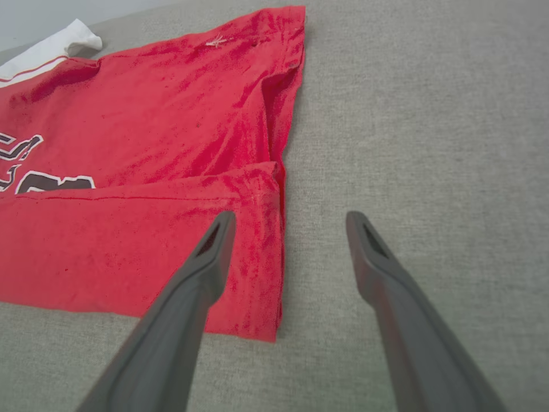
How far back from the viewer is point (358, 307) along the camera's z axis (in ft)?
0.445

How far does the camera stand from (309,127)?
185mm

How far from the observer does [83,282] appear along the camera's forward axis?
175mm

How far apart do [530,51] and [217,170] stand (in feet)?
0.739

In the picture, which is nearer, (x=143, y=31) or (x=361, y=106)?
(x=361, y=106)

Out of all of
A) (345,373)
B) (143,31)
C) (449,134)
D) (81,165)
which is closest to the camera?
(345,373)

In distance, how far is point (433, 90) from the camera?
0.175m

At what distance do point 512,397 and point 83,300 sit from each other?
0.743 ft

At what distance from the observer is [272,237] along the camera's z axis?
0.486ft

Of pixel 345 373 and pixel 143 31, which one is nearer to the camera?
pixel 345 373

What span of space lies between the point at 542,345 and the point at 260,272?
5.16 inches

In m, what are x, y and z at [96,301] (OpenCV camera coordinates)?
(-0.106, 0.057, 0.168)

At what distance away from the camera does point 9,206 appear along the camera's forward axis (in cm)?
21.8

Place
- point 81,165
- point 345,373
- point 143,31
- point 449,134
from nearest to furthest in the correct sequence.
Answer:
point 345,373, point 449,134, point 81,165, point 143,31

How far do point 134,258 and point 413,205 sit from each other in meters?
0.164

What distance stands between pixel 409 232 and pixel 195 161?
0.457 ft

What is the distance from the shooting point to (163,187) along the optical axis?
0.180 metres

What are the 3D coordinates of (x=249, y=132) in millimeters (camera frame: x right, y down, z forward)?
(-16, -46, 173)

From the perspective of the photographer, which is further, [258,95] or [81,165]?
[81,165]

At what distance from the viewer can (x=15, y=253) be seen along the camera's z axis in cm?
19.9

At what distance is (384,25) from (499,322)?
22.0cm

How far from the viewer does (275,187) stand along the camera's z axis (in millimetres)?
153

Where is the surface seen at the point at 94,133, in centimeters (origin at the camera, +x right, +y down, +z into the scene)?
(-15.1, -6.1, 23.6)
